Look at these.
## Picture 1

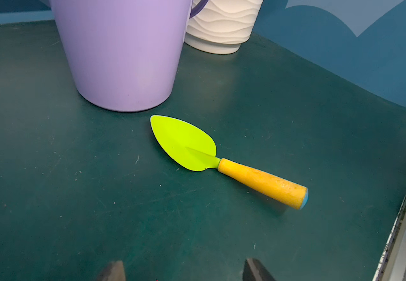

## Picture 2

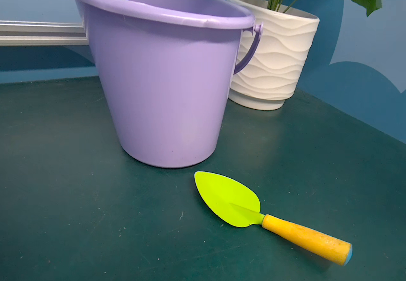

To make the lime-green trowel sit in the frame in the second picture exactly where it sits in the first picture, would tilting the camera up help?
no
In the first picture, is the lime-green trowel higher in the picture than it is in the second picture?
yes
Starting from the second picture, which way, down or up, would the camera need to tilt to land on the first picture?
down
